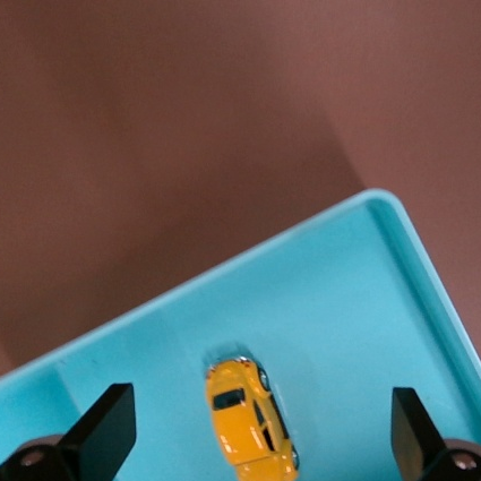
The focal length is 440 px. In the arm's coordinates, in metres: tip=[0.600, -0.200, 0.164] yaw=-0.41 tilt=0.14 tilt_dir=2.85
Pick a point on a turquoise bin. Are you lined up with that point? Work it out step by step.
Turquoise bin: at (340, 303)
Spot straight below the gripper: (310, 287)
Error right in the image ≈ 0.023 m
Error up in the image ≈ -0.012 m
Image right, in the arm's axes = (cos(yaw), sin(yaw)) = (cos(-0.41), sin(-0.41)) = (0.917, -0.399)
Image up, in the arm's axes = (-sin(yaw), cos(yaw)) = (0.399, 0.917)
Move = error right * image right + error up * image up = 0.023 * (0.917, -0.399) + (-0.012) * (0.399, 0.917) = (0.016, -0.020) m
Target = tip + move = (0.600, -0.200) + (0.016, -0.020) = (0.616, -0.220) m
Length of the move = sqrt(0.016^2 + (-0.020)^2) = 0.026 m
Lined up (within 0.02 m)? 0.026 >= 0.02, so no
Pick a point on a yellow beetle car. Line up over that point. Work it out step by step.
Yellow beetle car: at (251, 432)
Spot straight below the gripper: (310, 287)
Error right in the image ≈ -0.038 m
Error up in the image ≈ -0.096 m
Image right, in the arm's axes = (cos(yaw), sin(yaw)) = (cos(-0.41), sin(-0.41)) = (0.917, -0.399)
Image up, in the arm's axes = (-sin(yaw), cos(yaw)) = (0.399, 0.917)
Move = error right * image right + error up * image up = -0.038 * (0.917, -0.399) + (-0.096) * (0.399, 0.917) = (-0.073, -0.073) m
Target = tip + move = (0.600, -0.200) + (-0.073, -0.073) = (0.527, -0.273) m
Length of the move = sqrt((-0.073)^2 + (-0.073)^2) = 0.103 m
Lined up already (within 0.02 m)? 0.103 >= 0.02, so no
